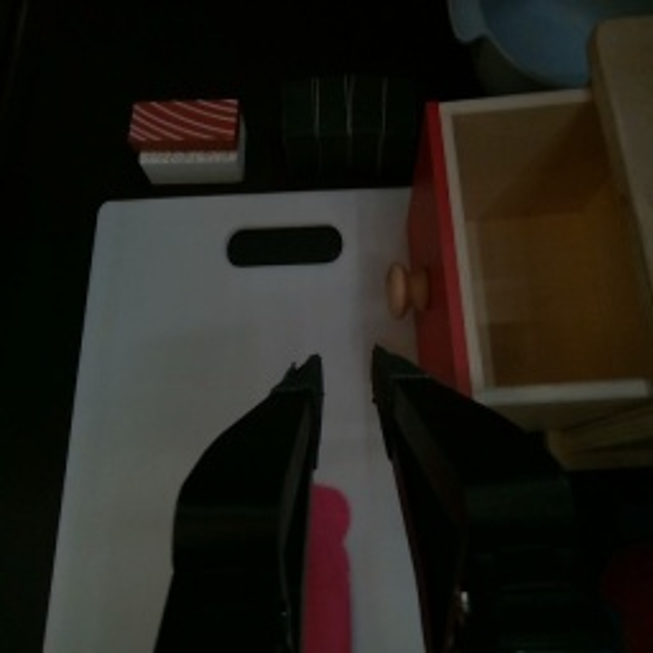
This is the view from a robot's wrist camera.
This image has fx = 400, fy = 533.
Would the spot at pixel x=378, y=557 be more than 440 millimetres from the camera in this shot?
Nope.
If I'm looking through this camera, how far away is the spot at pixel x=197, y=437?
Approx. 233 millimetres.
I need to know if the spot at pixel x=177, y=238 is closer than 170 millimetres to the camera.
Nope.
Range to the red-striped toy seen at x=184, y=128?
Approx. 254 millimetres.
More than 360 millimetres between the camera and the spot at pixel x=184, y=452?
Nope.
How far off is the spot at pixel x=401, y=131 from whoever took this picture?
Approx. 243 millimetres.
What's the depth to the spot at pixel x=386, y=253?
Approx. 256 millimetres.
